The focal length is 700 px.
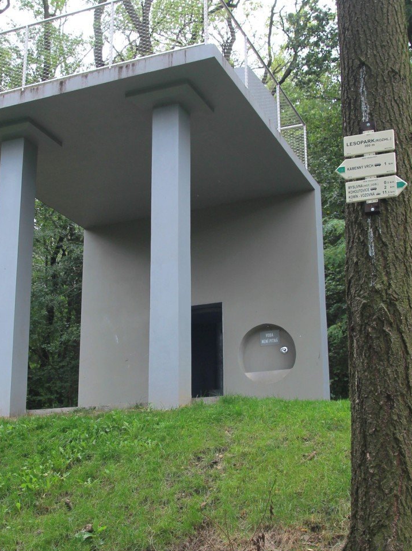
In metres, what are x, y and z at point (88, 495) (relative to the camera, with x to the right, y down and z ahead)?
(-1.04, 1.95, 6.08)

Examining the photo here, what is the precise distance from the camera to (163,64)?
30.2ft

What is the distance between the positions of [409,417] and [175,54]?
6.54m

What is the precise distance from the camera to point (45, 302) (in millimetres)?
20088

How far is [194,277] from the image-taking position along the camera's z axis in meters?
13.1

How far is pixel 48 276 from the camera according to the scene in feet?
69.5

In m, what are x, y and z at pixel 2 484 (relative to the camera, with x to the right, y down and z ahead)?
(-1.94, 1.99, 6.52)

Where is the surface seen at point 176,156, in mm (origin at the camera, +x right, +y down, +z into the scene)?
(-405, -1605, 9590)

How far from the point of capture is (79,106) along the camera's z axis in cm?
1007

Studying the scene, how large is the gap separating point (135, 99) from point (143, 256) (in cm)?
445

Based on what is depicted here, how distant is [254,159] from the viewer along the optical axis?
37.9 feet

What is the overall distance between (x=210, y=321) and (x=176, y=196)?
4573 mm

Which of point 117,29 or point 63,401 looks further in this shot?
point 63,401

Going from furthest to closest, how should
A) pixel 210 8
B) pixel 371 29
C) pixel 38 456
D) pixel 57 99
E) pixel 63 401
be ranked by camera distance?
pixel 63 401, pixel 210 8, pixel 57 99, pixel 38 456, pixel 371 29

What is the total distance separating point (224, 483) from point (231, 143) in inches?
256

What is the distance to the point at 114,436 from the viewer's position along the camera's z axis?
7.39 m

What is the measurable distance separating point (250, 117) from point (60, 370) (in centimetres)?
1251

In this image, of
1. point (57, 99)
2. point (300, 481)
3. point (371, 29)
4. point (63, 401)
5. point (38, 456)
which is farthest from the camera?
point (63, 401)

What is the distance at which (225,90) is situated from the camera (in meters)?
9.71

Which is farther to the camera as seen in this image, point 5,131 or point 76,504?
point 5,131

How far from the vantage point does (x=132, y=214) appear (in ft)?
45.7

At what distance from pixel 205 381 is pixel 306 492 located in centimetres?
842

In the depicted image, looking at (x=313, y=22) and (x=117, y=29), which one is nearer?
(x=117, y=29)
